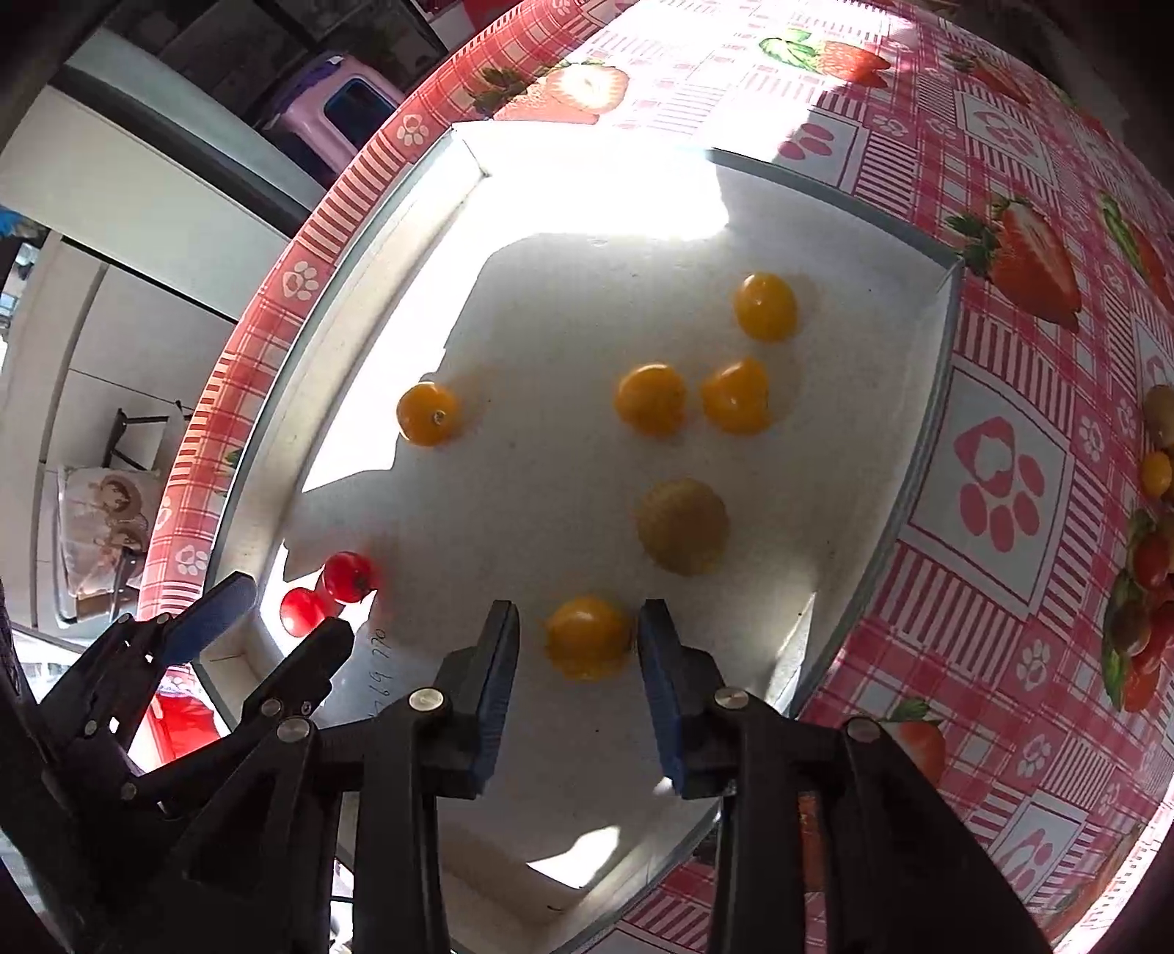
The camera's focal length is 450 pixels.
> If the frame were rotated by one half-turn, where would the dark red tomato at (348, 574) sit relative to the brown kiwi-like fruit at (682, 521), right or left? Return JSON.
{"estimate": "right"}
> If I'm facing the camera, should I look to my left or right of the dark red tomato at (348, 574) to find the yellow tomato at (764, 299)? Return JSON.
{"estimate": "left"}
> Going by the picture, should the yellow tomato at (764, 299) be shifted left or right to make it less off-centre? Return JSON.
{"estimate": "left"}
